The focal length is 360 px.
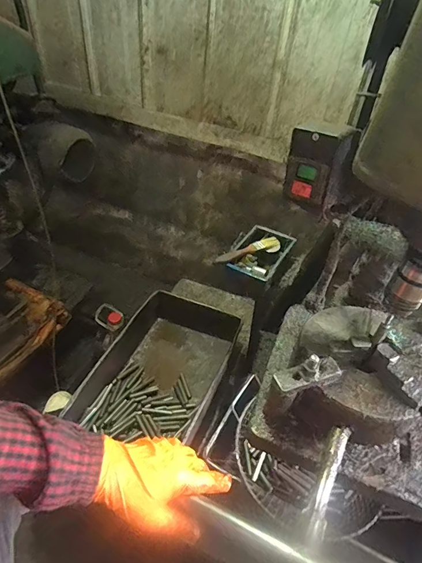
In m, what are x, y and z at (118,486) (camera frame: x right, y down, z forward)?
(-0.105, 0.233, 0.415)

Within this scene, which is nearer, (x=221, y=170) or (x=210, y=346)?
(x=210, y=346)

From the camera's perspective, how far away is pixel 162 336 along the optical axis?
43.51 inches

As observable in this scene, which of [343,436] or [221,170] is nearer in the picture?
[343,436]

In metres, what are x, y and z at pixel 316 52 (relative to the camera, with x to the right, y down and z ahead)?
(0.311, -0.676, 1.078)

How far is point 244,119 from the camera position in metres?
1.297

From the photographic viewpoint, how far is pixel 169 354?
106.3cm

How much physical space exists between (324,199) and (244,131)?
1.004m

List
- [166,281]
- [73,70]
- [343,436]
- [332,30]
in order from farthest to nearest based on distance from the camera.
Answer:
[166,281]
[73,70]
[332,30]
[343,436]

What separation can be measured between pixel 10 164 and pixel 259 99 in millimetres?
817

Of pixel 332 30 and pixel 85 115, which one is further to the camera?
pixel 85 115

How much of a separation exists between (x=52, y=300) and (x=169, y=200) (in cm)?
74.1

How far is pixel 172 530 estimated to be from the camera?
0.431 metres

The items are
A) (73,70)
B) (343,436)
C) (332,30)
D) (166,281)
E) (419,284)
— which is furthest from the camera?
(166,281)

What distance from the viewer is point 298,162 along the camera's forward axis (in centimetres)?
41.9

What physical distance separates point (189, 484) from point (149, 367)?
1.955ft

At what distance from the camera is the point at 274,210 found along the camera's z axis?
1.500 meters

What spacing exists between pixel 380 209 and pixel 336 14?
2.465 feet

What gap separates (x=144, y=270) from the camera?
7.137 feet

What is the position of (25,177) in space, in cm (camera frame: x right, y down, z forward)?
(-58.3, -32.7, 114.7)

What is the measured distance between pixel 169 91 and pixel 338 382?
1.227 meters

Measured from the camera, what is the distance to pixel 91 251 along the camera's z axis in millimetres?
2246

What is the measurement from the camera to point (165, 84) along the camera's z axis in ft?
4.346
